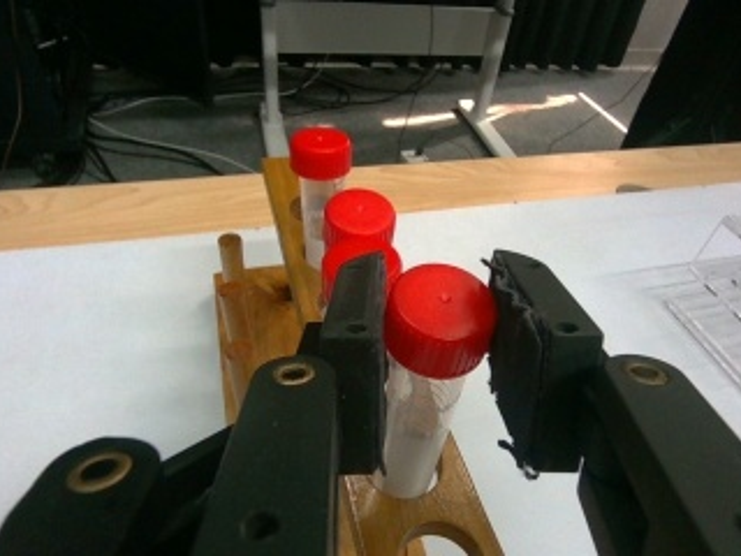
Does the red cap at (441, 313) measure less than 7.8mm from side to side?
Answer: no
